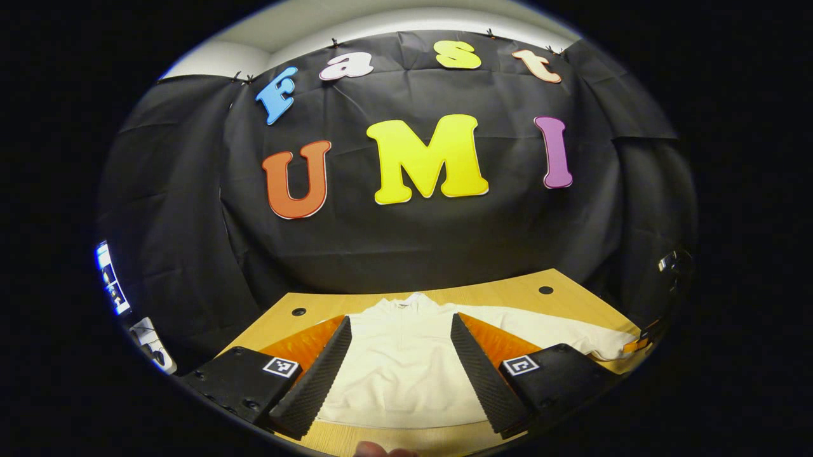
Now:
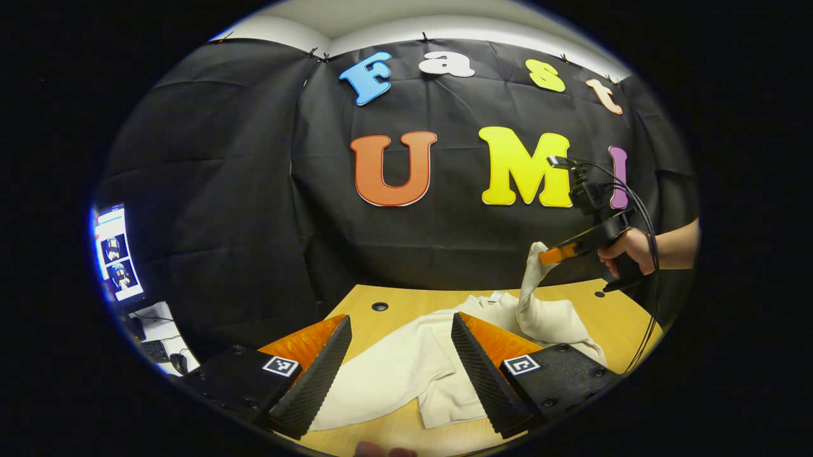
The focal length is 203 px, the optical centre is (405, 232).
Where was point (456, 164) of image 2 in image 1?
[350, 168]
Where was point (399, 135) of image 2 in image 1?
[299, 148]
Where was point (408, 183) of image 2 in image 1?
[309, 193]
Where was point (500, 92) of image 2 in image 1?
[397, 83]
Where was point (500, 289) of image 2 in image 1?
[420, 290]
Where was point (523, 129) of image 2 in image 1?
[418, 117]
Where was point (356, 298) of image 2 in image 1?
[282, 305]
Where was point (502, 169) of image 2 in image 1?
[392, 165]
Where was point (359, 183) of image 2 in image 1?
[271, 199]
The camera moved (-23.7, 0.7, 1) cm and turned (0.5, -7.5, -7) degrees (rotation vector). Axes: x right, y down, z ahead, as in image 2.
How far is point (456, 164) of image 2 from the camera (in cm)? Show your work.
Same point in image 1: (350, 168)
Lens distortion: too large to triangulate
Estimated depth ≈ 60.7 cm
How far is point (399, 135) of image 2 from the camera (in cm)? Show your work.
Same point in image 1: (299, 148)
Lens distortion: too large to triangulate
Estimated depth ≈ 64.5 cm
